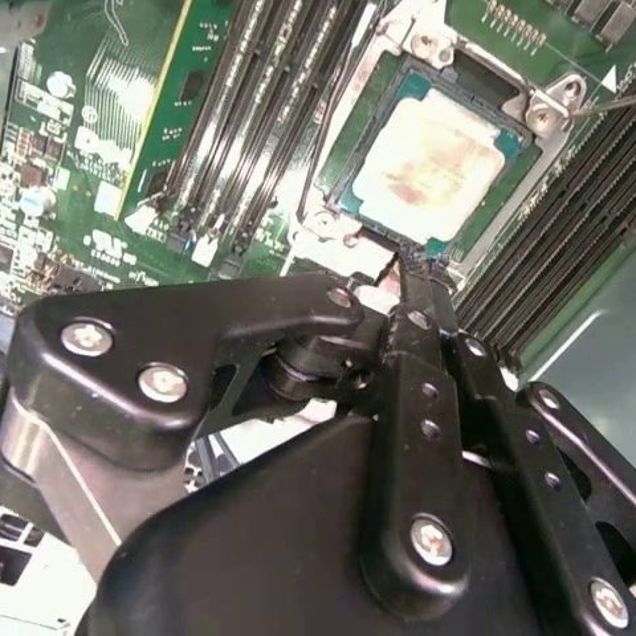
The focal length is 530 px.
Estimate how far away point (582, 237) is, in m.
0.201
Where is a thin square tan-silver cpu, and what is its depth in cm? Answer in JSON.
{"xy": [428, 162], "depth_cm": 18.0}
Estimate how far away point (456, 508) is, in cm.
6.9
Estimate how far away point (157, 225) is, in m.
0.202
